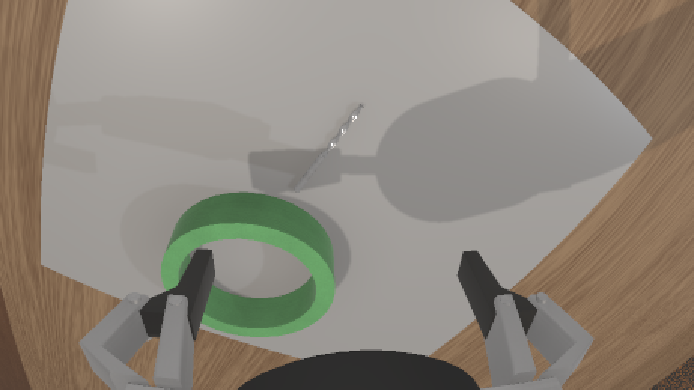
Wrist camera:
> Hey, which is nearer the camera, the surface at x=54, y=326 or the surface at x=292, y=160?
the surface at x=292, y=160
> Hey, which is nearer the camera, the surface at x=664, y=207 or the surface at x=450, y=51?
the surface at x=450, y=51
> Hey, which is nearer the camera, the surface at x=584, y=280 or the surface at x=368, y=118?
the surface at x=368, y=118
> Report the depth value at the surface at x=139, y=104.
about 16.8cm
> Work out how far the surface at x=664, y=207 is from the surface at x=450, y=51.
about 21.2cm
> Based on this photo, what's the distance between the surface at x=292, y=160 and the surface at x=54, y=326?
about 28.1cm
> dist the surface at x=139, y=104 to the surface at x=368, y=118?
about 10.6cm
